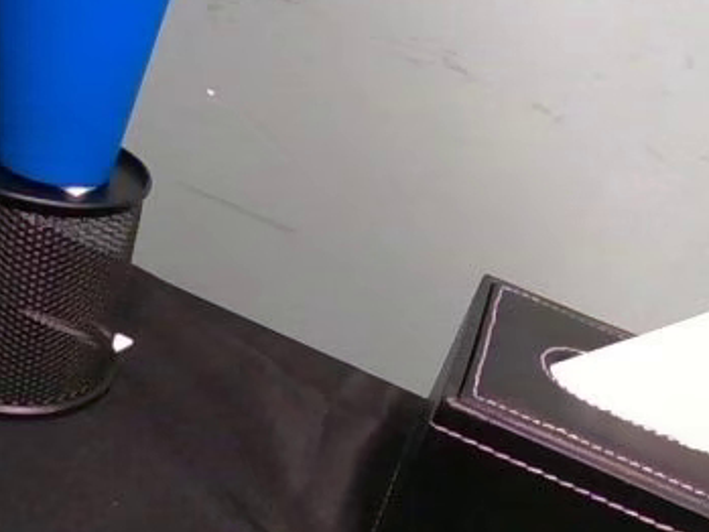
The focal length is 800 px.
is the surface at (669, 33) closer than 20cm to the camera
Return a boolean.
=> False
Taking depth into account, what's the distance between the surface at (425, 291) and the surface at (628, 76)?
=> 23.1cm.
Is the surface at (425, 291) less than 50cm out from the lens? Return a boolean.
=> False
Which one's further back, the surface at (328, 372) or the surface at (659, 256)?
=> The surface at (659, 256).
What's the distance from my viewpoint to the surface at (598, 35)?
=> 60.2cm.
